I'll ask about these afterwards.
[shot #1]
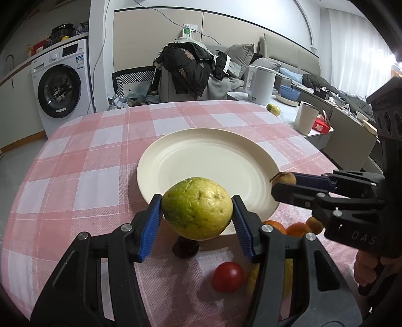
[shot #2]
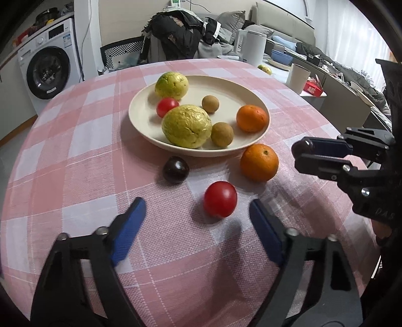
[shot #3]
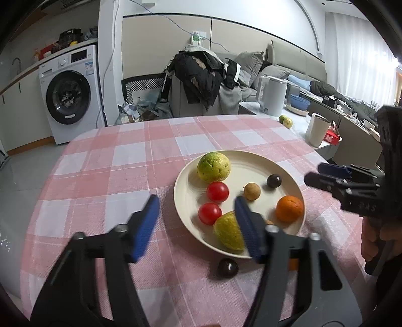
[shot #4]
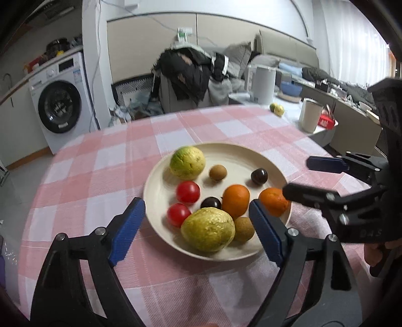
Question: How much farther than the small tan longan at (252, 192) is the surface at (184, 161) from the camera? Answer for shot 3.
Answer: 9.2 cm

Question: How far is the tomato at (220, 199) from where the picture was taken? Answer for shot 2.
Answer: 11.3 cm

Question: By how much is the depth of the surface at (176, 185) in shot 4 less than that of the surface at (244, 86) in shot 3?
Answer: 108.2 cm

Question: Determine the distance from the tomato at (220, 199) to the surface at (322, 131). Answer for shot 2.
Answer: 29.2 cm

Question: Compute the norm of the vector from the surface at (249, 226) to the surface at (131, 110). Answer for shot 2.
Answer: 19.3 cm

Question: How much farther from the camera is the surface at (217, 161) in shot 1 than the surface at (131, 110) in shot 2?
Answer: 6.0 cm

